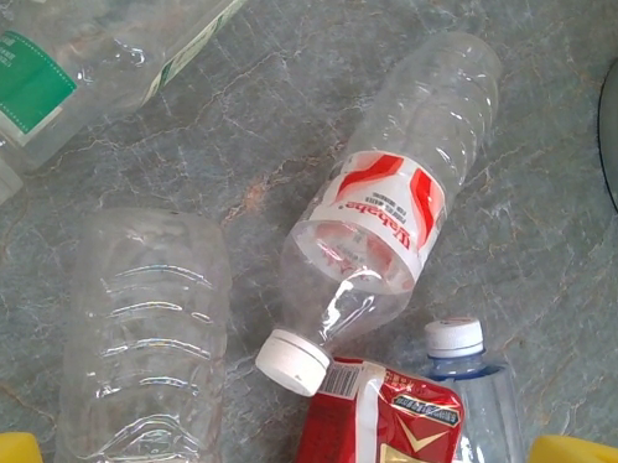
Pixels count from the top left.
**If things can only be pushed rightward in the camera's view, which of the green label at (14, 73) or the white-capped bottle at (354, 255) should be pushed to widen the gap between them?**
the white-capped bottle

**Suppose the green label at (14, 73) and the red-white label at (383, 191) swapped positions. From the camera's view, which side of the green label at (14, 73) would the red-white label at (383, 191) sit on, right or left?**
left

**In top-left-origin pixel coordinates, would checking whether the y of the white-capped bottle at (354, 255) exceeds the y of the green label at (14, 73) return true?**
yes

